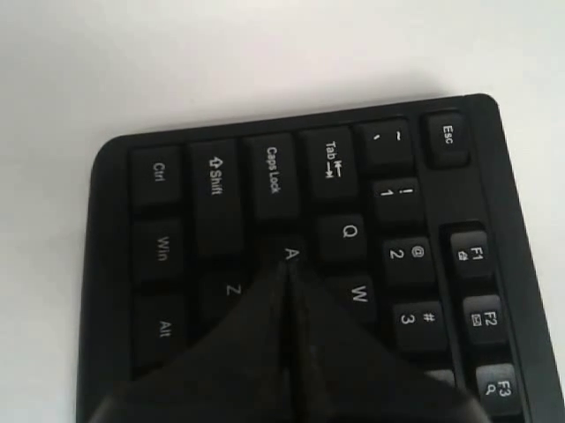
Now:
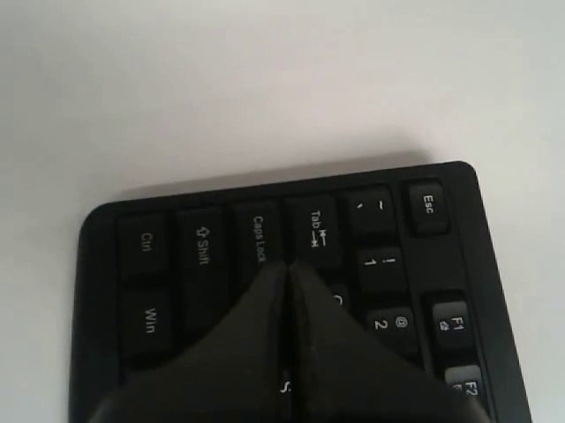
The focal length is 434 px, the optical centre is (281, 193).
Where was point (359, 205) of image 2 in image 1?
[376, 136]
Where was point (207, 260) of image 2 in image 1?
[219, 190]
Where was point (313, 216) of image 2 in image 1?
[328, 147]
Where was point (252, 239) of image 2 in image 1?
[265, 170]
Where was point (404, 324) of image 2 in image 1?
[421, 254]
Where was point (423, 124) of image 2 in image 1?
[442, 64]
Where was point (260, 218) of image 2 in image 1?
[274, 150]
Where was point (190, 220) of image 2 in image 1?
[203, 151]
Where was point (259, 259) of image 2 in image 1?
[273, 190]
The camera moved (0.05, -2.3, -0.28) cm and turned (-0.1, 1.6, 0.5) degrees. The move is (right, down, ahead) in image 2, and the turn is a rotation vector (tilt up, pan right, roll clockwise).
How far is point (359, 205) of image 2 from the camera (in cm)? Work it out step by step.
Match in image 1: (376, 136)
Lens distortion: small
Without the rotation = (376, 136) rotated by (0.1, -1.6, -0.5) degrees = (363, 135)
Parallax in y = 135 - 205 = -70 px
Pixels from centre = 135 - 193 = -58 px
Depth = (focal length * move down - pixels from centre * move ahead) / parallax = (434 * (-2.3) - (-58) * (-0.28)) / (-70) = (-998.2 - 16.24) / (-70) = -1014.44 / (-70) = 14.5 cm
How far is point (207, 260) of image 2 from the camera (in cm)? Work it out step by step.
Match in image 1: (219, 190)
Lens distortion: small
Without the rotation = (219, 190) rotated by (0.1, -1.6, -0.5) degrees = (207, 190)
Parallax in y = 190 - 260 = -70 px
Pixels from centre = 190 - 193 = -3 px
Depth = (focal length * move down - pixels from centre * move ahead) / parallax = (434 * (-2.3) - (-3) * (-0.28)) / (-70) = (-998.2 - 0.84) / (-70) = -999.04 / (-70) = 14.3 cm
